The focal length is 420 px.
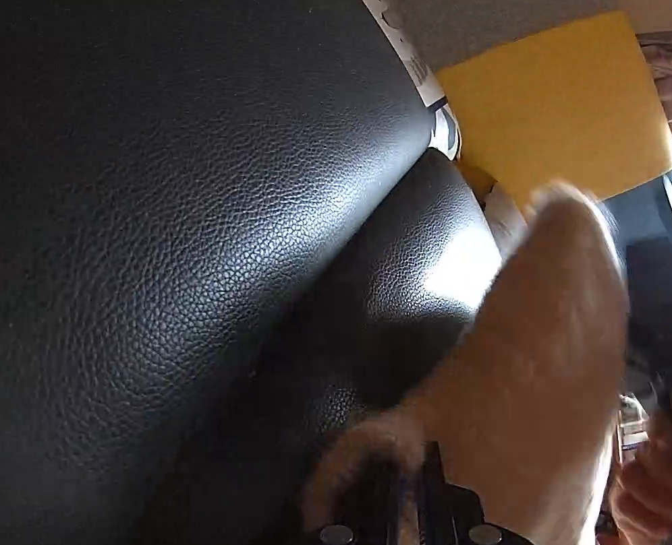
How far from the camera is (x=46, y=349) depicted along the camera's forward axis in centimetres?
6.8

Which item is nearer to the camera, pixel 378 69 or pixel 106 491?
pixel 106 491

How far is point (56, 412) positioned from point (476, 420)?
0.403ft

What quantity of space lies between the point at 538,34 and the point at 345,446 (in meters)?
0.818

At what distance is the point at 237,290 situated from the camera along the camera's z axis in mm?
115

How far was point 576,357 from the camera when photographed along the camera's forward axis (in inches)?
5.37

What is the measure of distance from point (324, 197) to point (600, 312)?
0.399 ft

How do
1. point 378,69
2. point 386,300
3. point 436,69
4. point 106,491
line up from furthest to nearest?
point 436,69 > point 378,69 > point 386,300 > point 106,491

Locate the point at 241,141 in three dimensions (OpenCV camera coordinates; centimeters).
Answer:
(-3.2, -4.4, 13.3)

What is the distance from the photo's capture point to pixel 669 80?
0.667 meters

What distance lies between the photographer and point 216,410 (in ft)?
0.321

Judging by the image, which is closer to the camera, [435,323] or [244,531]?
[244,531]

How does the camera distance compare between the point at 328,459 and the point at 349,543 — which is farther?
the point at 328,459

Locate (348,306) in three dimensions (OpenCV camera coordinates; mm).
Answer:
(5, 13, 154)

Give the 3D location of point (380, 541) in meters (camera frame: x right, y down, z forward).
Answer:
(0.008, 0.055, 0.072)

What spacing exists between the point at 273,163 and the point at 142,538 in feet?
0.398

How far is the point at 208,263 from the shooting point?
0.357 ft

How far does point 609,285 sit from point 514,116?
0.681 m

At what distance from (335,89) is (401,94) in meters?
0.094

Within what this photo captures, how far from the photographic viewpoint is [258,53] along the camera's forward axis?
0.156 meters

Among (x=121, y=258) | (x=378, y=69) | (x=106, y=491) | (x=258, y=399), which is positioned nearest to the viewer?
(x=106, y=491)

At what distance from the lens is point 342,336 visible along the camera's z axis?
0.145m

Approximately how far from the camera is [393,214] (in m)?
0.206
